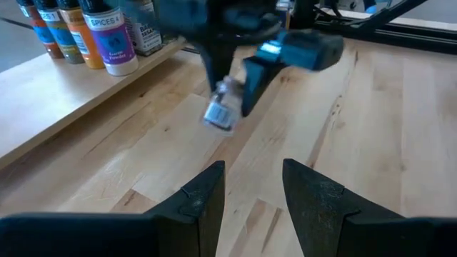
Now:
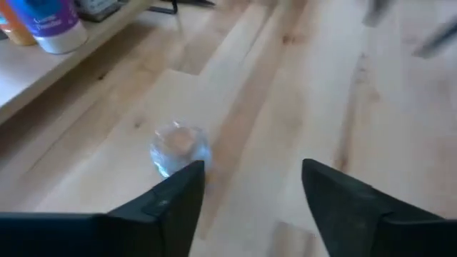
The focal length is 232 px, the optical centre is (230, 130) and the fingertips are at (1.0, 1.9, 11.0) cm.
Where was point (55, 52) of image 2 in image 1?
[115, 74]
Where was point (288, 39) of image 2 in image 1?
[284, 79]
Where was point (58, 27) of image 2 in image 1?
[122, 59]
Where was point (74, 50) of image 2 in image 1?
[128, 74]
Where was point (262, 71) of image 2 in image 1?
[261, 101]
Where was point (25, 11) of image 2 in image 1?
[105, 47]
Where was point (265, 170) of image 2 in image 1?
[253, 167]
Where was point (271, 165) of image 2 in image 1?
[258, 164]
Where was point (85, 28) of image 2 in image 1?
[137, 60]
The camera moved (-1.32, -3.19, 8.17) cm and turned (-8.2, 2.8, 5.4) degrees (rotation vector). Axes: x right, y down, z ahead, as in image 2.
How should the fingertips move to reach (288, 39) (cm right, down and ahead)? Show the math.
In image 1: (284, 79)
Lens distortion: small
Corrected for the turn = (284, 79) rotated by (8.2, -2.8, -5.4) degrees = (268, 39)
Disparity in x = 268 - 288 = -20 px
Pixels from centre = 268 - 230 = 38 px
Depth = (focal length · move right - pixels from centre · move ahead) / disparity = (232 · (-1.32) - 38 · 8.17) / (-20) = (-306.24 - 310.46) / (-20) = -616.7 / (-20) = 30.8 cm
Right of the camera ≈ 7.8 cm
Down from the camera ≈ -12.2 cm
Offset = (right, down, depth) - fingertips = (7.8, -12.2, 30.8) - (1.0, 1.9, 11.0) = (6.8, -14.1, 19.8) cm
Is that point where the fingertips would close? no
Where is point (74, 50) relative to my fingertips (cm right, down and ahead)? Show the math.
In image 1: (128, 74)
Lens distortion: small, but the parallax is too slight for a reliable depth
Depth by eye ≈ 24.3 cm
Right of the camera ≈ -16.5 cm
Down from the camera ≈ -8.5 cm
Offset = (right, down, depth) - fingertips = (-16.5, -8.5, 24.3) - (1.0, 1.9, 11.0) = (-17.5, -10.4, 13.3) cm
Is that point where the fingertips would close? no
